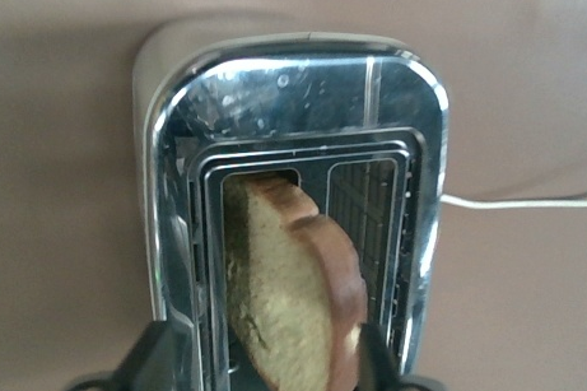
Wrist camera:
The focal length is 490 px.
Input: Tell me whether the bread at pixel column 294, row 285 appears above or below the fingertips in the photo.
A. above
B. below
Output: A.
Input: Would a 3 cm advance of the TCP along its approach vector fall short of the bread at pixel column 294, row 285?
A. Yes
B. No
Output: A.
